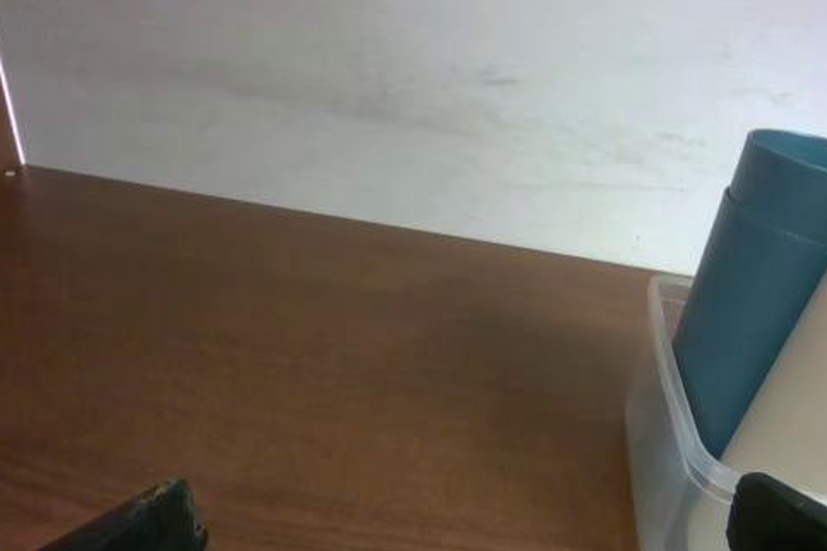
Need to know: does aligning with the container at (680, 479) require a leftward move of the jaws?
a: No b: Yes
-> a
how far forward along the gripper's axis is the container at (680, 479) relative to the finger tips
a: 4.5 inches b: 8.6 inches c: 2.3 inches
-> a
